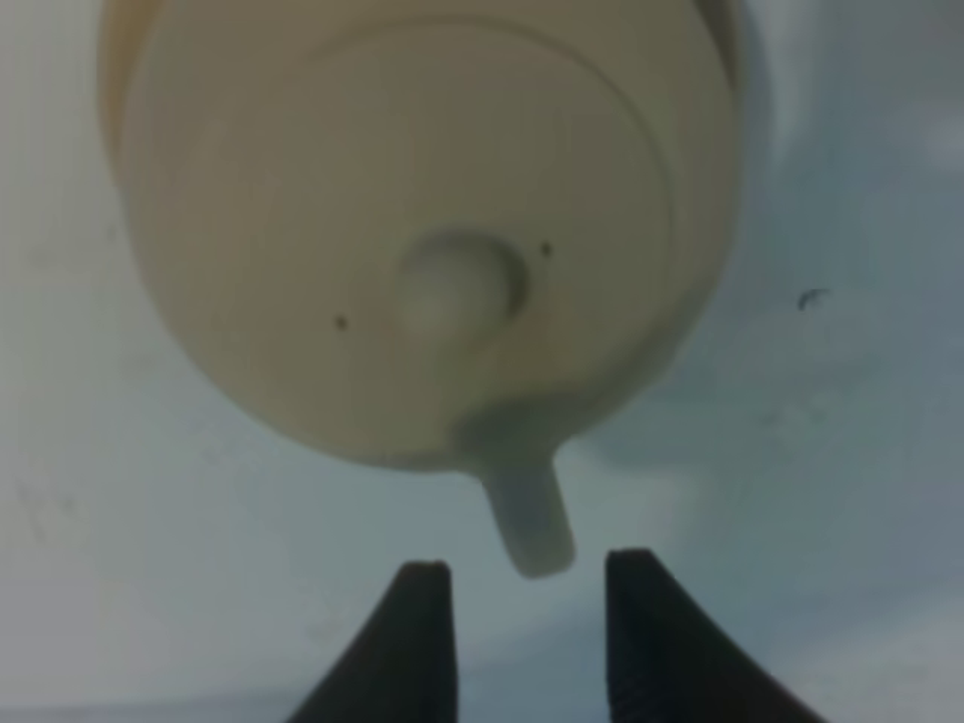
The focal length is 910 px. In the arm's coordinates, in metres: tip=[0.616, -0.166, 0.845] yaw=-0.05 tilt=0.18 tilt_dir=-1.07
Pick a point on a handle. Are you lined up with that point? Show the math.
Handle: pixel (523, 490)
Spot straight below the gripper: (484, 486)
Gap right in the picture ~ 0.006 m
Gap up in the picture ~ -0.001 m
Picture right, in the arm's axes = (cos(yaw), sin(yaw)) = (cos(-0.05), sin(-0.05)) = (0.999, -0.050)
Picture up, in the arm's axes = (-sin(yaw), cos(yaw)) = (0.050, 0.999)
Move = gap right * picture right + gap up * picture up = 0.006 * (0.999, -0.050) + (-0.001) * (0.050, 0.999) = (0.006, -0.001) m
Goal = tip + move = (0.616, -0.166) + (0.006, -0.001) = (0.622, -0.167) m
Distance to move = sqrt(0.006**2 + (-0.001)**2) = 0.006 m
Lined up (within 0.02 m)? 0.006 < 0.02, so yes
